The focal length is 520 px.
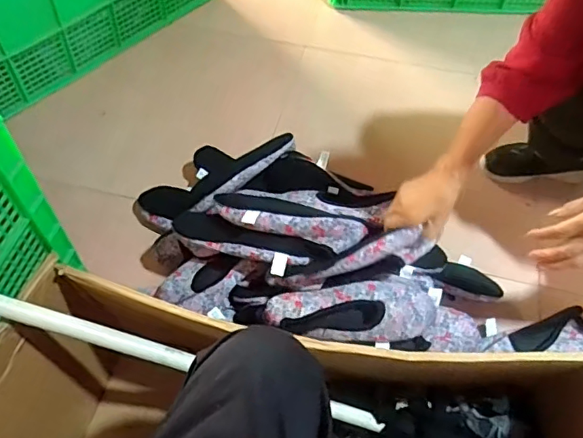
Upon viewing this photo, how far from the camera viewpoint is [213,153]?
107.9 centimetres

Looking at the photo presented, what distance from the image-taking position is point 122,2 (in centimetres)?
128.6

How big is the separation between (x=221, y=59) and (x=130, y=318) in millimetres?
816

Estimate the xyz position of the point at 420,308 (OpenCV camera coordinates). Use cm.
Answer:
(19.5, 13.5, 78.3)

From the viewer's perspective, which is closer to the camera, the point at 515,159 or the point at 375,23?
the point at 515,159

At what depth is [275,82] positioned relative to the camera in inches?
51.46

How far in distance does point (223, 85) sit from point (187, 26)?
22.2 centimetres

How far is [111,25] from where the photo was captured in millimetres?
1299

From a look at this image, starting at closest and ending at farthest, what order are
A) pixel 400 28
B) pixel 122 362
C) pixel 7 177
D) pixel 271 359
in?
pixel 271 359, pixel 7 177, pixel 122 362, pixel 400 28

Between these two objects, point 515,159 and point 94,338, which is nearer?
point 94,338

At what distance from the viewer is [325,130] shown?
49.26 inches

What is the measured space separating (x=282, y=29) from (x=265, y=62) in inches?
6.62

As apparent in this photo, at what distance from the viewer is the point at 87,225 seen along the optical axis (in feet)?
3.825

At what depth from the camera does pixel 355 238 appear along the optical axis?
2.676ft

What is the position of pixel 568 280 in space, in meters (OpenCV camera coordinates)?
(0.553, 0.122, 1.032)

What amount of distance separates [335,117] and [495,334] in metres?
0.635

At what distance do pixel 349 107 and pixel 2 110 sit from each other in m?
0.821

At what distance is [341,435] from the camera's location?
2.655 ft

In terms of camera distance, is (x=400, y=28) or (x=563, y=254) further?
(x=400, y=28)

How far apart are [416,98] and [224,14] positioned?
1.849 ft

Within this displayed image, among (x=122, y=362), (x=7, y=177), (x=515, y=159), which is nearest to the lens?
(x=7, y=177)

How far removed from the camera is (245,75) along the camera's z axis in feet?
4.311

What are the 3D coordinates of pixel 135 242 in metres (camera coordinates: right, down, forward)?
(-0.358, 0.053, 1.186)
